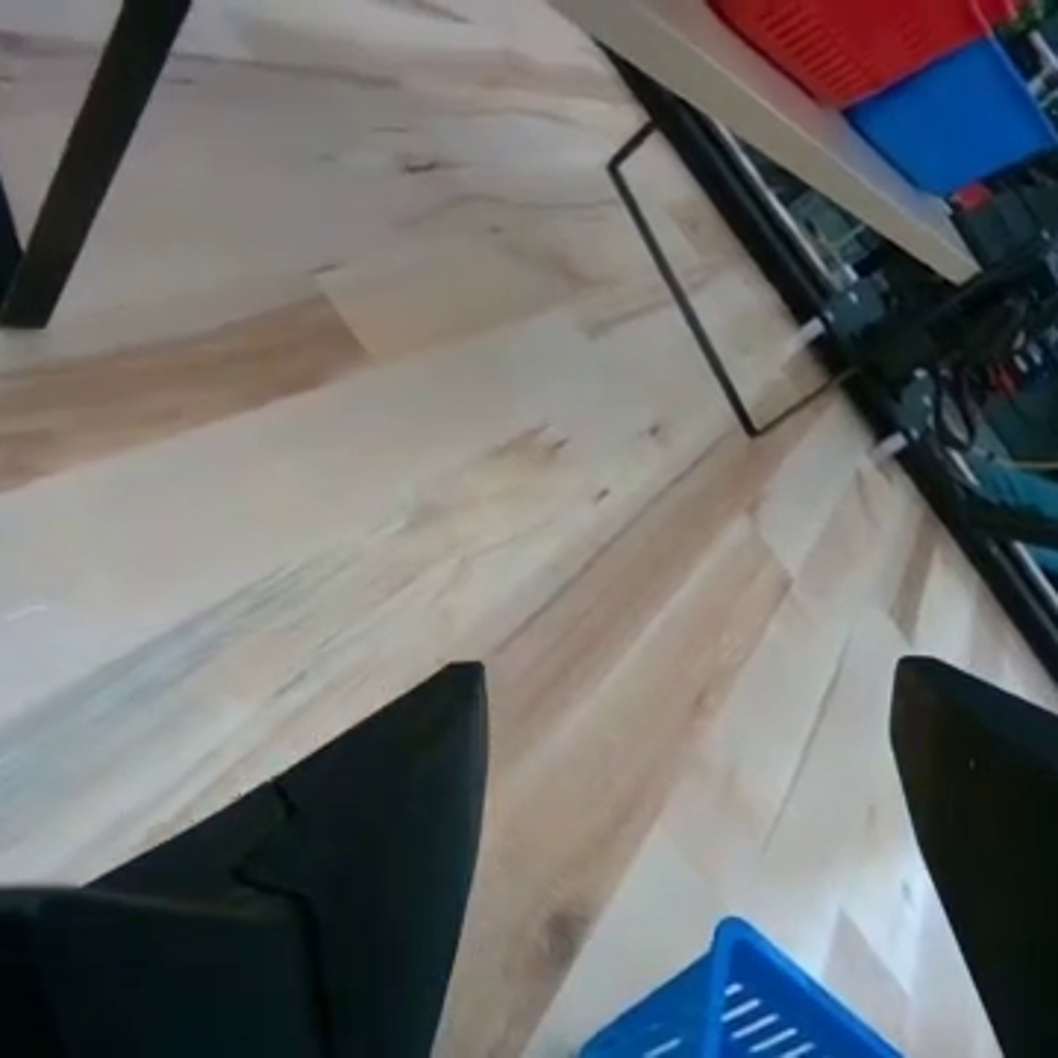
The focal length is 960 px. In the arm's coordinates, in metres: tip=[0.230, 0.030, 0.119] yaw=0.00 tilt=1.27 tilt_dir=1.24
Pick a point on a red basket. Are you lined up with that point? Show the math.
Red basket: at (844, 45)
Where the gripper would land if lowered vertically: (127, 996)
Offset right in the image ~ 0.065 m
Offset up in the image ~ 0.285 m
Image right, in the arm's axes = (cos(yaw), sin(yaw)) = (cos(0.00), sin(0.00)) = (1.000, 0.000)
Image up, in the arm's axes = (-sin(yaw), cos(yaw)) = (0.000, 1.000)
Move = offset right * image right + offset up * image up = 0.065 * (1.000, 0.000) + 0.285 * (0.000, 1.000) = (0.065, 0.285) m
Goal = tip + move = (0.230, 0.030) + (0.065, 0.285) = (0.295, 0.315) m
Distance to move = sqrt(0.065**2 + 0.285**2) = 0.292 m
Lined up (within 0.02 m)? 0.292 >= 0.02, so no
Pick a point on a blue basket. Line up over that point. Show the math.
Blue basket: at (747, 985)
Where the gripper would land if lowered vertically: (127, 996)
Offset right in the image ~ 0.128 m
Offset up in the image ~ 0.023 m
Image right, in the arm's axes = (cos(yaw), sin(yaw)) = (cos(0.00), sin(0.00)) = (1.000, 0.000)
Image up, in the arm's axes = (-sin(yaw), cos(yaw)) = (0.000, 1.000)
Move = offset right * image right + offset up * image up = 0.128 * (1.000, 0.000) + 0.023 * (0.000, 1.000) = (0.128, 0.023) m
Goal = tip + move = (0.230, 0.030) + (0.128, 0.023) = (0.358, 0.053) m
Distance to move = sqrt(0.128**2 + 0.023**2) = 0.130 m
Lined up already (within 0.02 m)? 0.130 >= 0.02, so no
